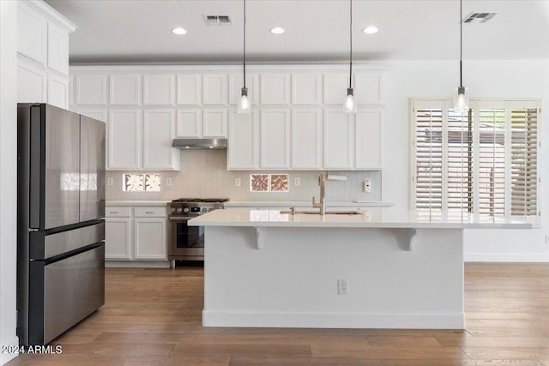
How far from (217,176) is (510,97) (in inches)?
169

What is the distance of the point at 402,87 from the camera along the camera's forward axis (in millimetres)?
5840

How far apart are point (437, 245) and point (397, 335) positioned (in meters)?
0.75

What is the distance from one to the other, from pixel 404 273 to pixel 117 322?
2322 millimetres

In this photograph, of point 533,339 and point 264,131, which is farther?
point 264,131

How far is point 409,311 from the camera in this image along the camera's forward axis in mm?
3209

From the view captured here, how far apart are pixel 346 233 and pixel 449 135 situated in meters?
3.36

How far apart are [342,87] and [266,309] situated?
3.34 meters

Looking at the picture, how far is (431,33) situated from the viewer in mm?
4746

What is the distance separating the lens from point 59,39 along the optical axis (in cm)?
398

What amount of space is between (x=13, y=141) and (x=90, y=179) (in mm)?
747

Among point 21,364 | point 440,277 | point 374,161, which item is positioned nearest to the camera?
point 21,364

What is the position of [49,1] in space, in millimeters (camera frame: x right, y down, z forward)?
(-2115, -1708, 3885)

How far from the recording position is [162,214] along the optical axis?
212 inches

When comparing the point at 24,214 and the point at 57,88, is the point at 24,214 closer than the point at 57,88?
Yes

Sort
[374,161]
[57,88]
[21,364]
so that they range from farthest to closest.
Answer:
[374,161] → [57,88] → [21,364]

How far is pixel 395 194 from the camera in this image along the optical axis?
19.1ft

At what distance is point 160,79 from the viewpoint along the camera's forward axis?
18.2 ft

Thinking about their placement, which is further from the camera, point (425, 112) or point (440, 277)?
point (425, 112)

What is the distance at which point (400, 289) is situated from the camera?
3.21 m

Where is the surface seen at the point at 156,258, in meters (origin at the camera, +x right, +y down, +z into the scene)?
(-1.54, 0.98, 5.38)

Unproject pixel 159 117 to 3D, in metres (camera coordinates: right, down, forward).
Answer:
(-1.54, -0.89, 5.57)

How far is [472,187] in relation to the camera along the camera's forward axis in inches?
227
